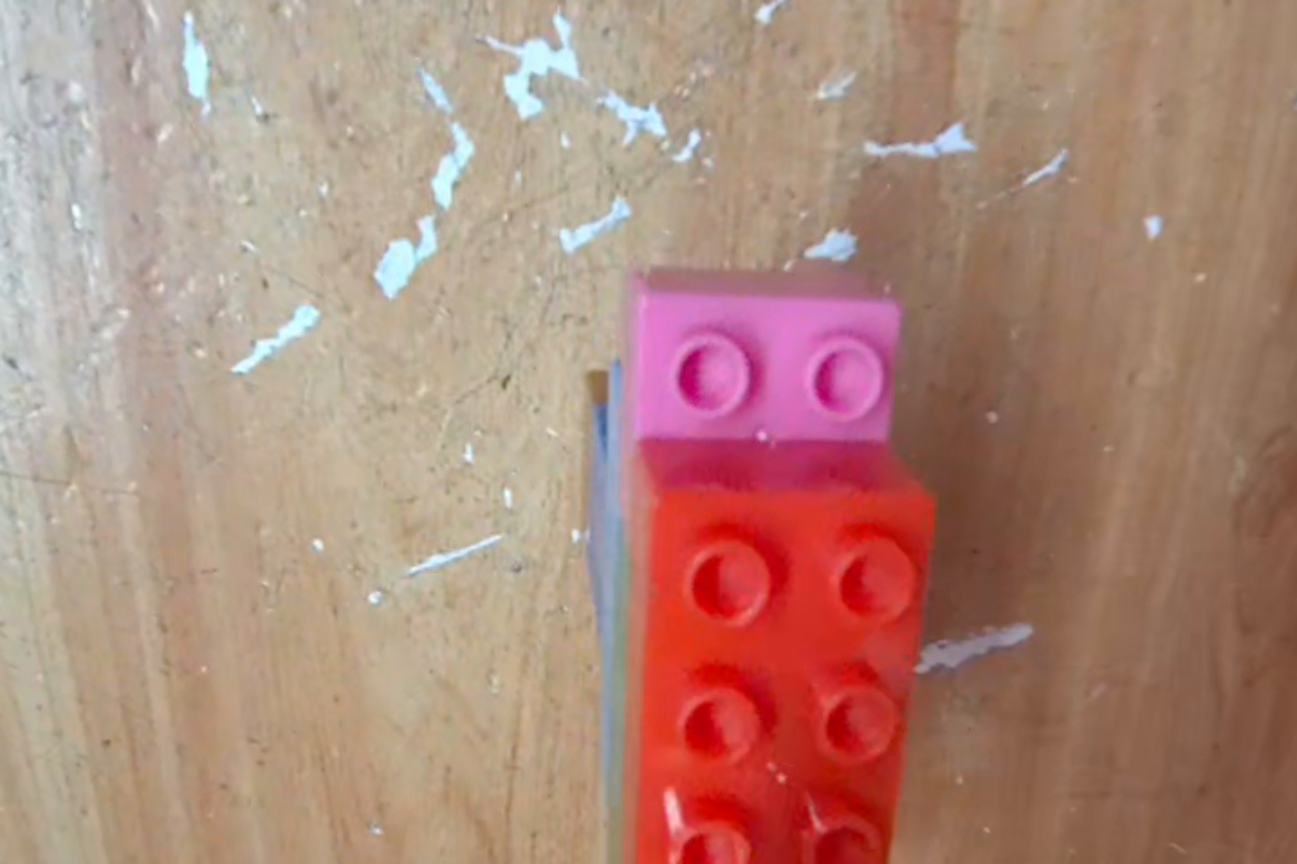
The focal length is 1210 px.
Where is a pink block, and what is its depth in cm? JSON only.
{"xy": [758, 352], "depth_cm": 14.3}
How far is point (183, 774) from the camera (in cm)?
25.7
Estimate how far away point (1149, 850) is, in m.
0.306
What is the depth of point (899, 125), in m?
0.231
